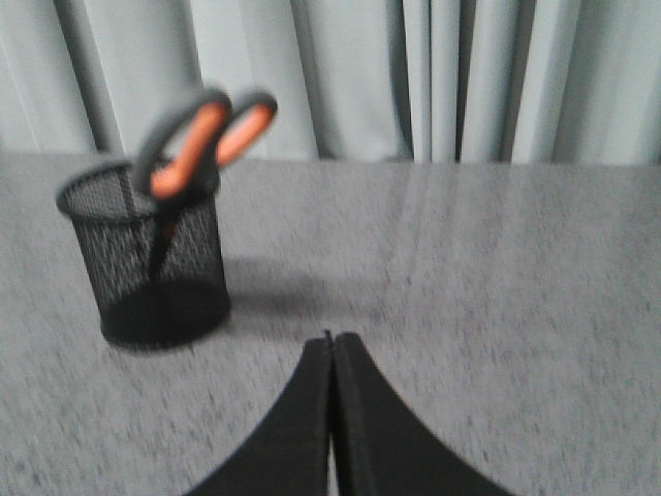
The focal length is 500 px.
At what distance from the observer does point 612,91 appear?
55.1 cm

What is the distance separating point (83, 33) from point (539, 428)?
62.3 centimetres

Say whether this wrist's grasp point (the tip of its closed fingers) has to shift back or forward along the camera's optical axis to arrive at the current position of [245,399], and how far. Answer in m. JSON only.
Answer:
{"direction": "forward", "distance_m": 0.153}

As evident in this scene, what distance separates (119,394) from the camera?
0.905ft

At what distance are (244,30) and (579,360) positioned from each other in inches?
17.78

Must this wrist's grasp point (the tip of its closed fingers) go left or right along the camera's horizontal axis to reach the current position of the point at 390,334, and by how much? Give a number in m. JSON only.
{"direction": "right", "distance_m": 0.034}

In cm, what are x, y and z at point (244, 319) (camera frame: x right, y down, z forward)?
(-5.9, 5.4, 33.1)

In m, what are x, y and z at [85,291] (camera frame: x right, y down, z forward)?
(-0.178, 0.039, 0.364)

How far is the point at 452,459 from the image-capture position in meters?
0.067

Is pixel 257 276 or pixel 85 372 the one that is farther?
pixel 257 276

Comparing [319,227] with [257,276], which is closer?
[257,276]

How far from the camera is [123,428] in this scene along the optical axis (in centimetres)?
25.6

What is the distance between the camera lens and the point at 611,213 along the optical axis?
17.85 inches

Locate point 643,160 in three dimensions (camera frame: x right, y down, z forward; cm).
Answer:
(33.8, -8.4, 55.7)

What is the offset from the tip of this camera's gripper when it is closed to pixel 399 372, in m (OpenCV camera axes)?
(0.036, 0.044, 0.167)

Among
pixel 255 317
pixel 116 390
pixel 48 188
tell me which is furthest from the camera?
pixel 48 188

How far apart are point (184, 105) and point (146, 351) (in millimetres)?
167

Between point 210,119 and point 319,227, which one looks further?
point 319,227

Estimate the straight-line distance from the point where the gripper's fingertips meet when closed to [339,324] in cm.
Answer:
20.7

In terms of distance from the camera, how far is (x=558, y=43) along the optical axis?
0.528m

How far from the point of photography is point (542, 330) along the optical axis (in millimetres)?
315

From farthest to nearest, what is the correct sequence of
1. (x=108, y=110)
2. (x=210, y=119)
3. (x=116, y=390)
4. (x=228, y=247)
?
(x=108, y=110)
(x=228, y=247)
(x=116, y=390)
(x=210, y=119)

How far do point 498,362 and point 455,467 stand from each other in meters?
0.243

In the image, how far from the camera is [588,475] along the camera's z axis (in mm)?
227

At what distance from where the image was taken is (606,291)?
0.349m

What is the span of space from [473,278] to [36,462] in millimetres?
283

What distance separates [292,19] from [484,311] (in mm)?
391
